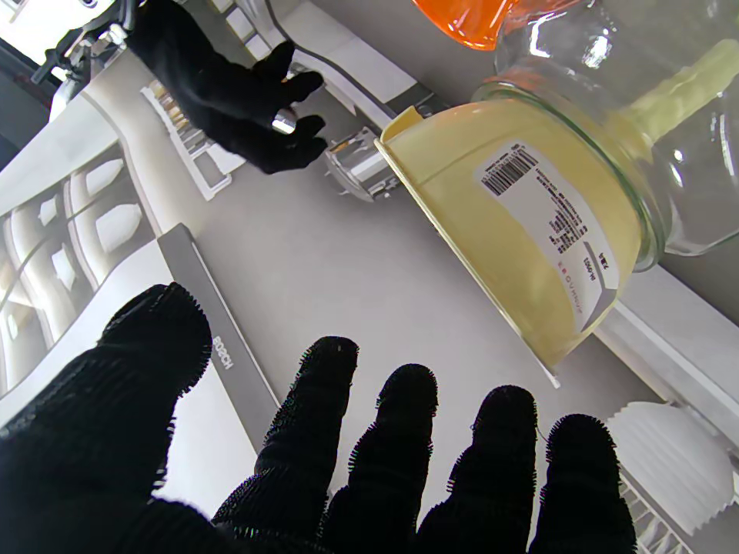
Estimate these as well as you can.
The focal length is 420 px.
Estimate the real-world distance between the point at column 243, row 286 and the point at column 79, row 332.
27.6 centimeters

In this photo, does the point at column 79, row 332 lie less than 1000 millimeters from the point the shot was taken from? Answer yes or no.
yes

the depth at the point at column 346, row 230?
56.8 centimeters

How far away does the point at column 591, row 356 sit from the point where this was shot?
44.2 centimeters

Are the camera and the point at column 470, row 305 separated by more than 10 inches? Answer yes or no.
yes

